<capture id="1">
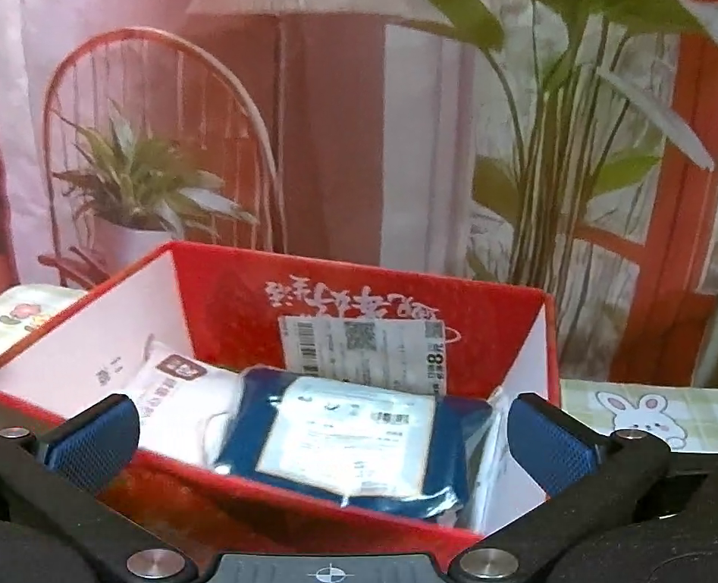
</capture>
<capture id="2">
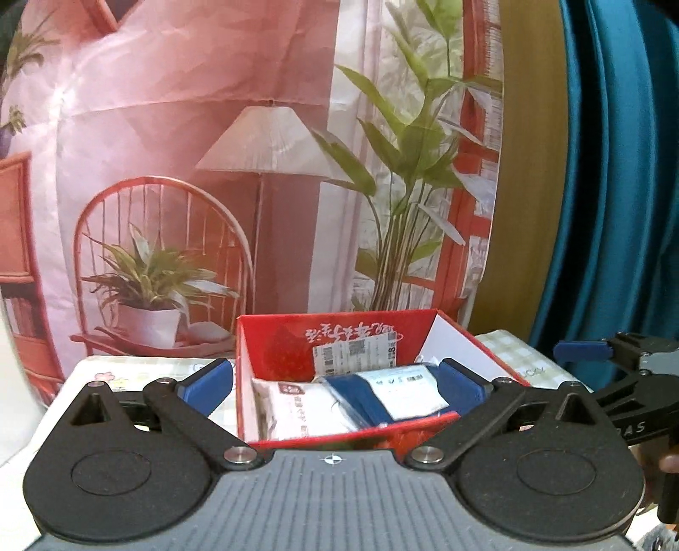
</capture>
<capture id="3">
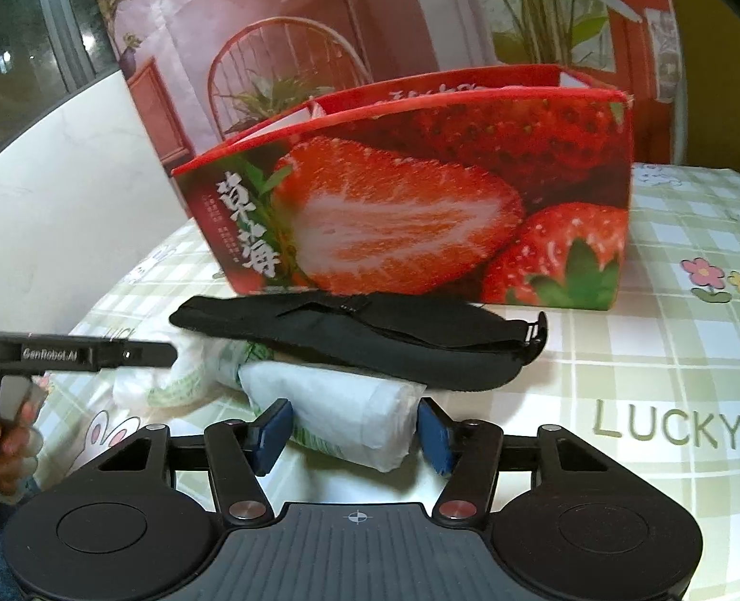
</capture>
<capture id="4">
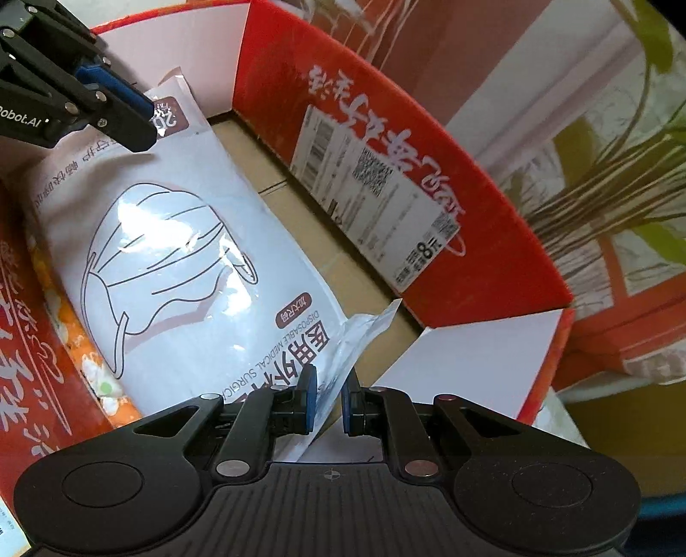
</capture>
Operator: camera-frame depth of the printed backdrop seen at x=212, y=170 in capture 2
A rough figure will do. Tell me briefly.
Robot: 49 cm.
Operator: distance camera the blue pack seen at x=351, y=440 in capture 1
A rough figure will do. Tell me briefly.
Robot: Looks like 31 cm.
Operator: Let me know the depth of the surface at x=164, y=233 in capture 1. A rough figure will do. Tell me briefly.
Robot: About 66 cm.
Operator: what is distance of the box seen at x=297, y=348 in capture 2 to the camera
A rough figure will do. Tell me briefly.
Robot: 43 cm or so.
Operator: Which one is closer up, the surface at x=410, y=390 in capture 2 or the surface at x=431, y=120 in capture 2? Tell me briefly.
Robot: Closer: the surface at x=410, y=390 in capture 2
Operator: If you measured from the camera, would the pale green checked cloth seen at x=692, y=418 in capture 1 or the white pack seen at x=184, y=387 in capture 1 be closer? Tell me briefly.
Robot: Should be the white pack.
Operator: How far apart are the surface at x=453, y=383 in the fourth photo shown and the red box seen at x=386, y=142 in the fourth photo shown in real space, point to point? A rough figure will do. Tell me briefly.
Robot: Somewhere around 13 cm.
